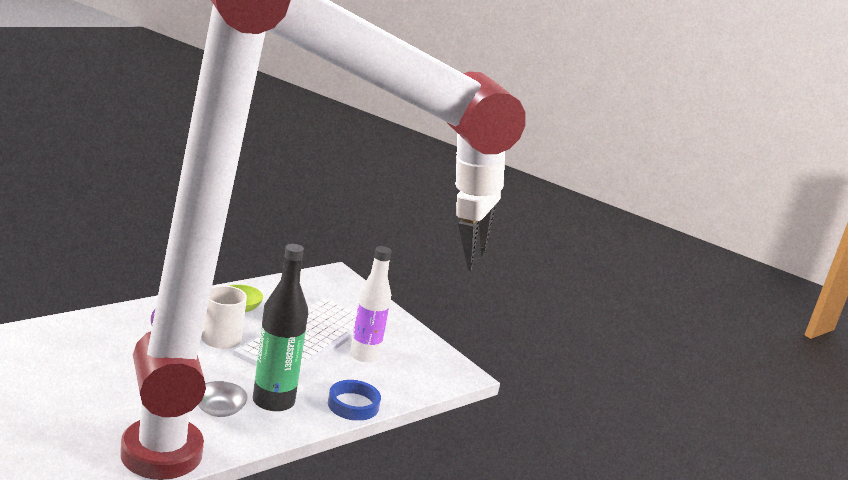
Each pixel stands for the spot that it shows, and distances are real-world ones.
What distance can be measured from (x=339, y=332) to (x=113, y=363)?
1.445ft

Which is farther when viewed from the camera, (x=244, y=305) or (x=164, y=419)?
(x=244, y=305)

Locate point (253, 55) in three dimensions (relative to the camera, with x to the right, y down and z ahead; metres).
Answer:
(-0.224, -0.243, 1.313)

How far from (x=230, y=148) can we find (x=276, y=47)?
178.93 inches

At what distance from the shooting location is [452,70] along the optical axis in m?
1.440

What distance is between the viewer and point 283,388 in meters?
1.726

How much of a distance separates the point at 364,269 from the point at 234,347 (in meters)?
1.847

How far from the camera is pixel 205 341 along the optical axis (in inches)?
74.76

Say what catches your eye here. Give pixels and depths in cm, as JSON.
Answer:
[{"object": "mug", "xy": [224, 317], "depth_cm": 186.6}, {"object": "bottle", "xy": [282, 338], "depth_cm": 168.1}]

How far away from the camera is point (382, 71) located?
137.8cm

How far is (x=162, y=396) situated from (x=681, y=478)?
1864 millimetres

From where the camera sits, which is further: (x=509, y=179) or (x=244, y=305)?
(x=509, y=179)

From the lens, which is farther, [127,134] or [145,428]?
[127,134]

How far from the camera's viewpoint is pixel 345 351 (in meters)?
1.965

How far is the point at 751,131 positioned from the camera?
439.9cm

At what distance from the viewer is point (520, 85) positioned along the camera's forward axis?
16.275 feet

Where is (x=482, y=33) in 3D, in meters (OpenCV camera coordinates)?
(0.293, -1.035, 5.002)

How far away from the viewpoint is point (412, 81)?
1.399 m
